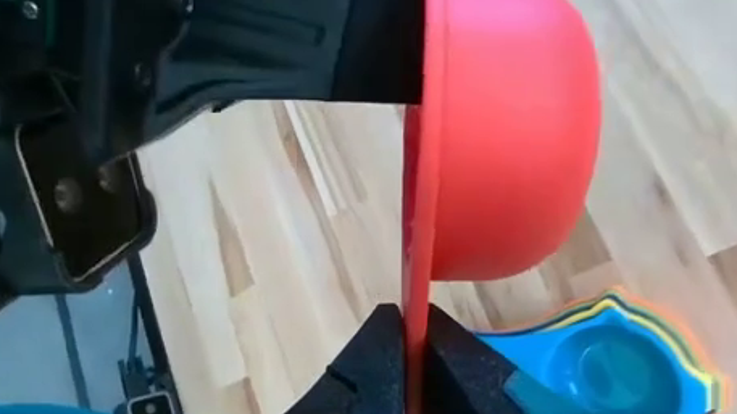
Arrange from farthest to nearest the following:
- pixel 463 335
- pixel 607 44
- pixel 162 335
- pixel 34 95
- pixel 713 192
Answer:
pixel 162 335
pixel 607 44
pixel 713 192
pixel 34 95
pixel 463 335

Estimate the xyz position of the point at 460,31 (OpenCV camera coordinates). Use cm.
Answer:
(1.6, -3.0, 9.3)

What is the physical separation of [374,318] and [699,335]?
27.5 centimetres

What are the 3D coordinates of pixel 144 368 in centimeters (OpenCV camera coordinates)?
(-21.7, 15.6, 49.2)

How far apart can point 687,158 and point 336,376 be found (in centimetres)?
30.2

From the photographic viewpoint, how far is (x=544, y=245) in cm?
10.3

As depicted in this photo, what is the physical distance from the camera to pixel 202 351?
1.578 feet

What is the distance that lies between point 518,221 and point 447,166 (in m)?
0.018

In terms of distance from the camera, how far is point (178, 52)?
98mm

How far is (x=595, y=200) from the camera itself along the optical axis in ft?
1.065

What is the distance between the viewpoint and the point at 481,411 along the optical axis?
2.45 inches

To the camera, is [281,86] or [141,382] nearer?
[281,86]

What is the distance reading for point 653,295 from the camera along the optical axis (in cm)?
30.5

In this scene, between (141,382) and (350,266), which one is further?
(141,382)

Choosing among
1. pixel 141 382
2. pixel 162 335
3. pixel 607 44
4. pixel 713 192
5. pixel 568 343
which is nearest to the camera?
pixel 568 343

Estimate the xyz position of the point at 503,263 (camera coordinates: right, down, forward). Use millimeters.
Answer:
(27, 11, 105)

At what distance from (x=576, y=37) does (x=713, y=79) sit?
0.258 metres

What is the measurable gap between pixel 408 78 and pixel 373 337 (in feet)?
0.169

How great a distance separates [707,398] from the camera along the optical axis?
0.236 meters

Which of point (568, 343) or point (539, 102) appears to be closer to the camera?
point (539, 102)

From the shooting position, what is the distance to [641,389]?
0.255 meters

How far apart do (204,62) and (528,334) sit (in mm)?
230

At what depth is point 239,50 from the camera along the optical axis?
0.100 m
